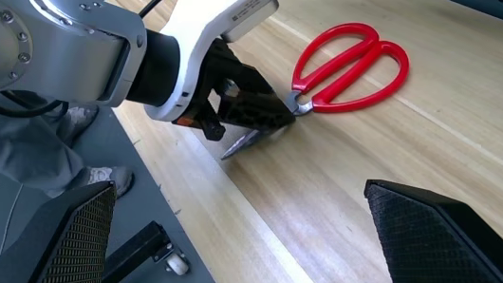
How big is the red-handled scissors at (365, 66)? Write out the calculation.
Physical size: about 9.0 cm
Endpoints: (294, 70), (409, 64)
Size in the image = sqrt((409 - 294)^2 + (70 - 64)^2) = 115 px
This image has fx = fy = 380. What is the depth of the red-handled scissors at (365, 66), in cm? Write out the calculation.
Distance from the camera = focal length * physical size / size in the image = 380 * 9.0 / 115 = 29.7 cm
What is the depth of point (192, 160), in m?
0.334
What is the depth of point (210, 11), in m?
0.222
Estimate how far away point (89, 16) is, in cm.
20.2
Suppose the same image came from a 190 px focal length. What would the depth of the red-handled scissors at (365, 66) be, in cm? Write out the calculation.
Distance from the camera = focal length * physical size / size in the image = 190 * 9.0 / 115 = 14.9 cm
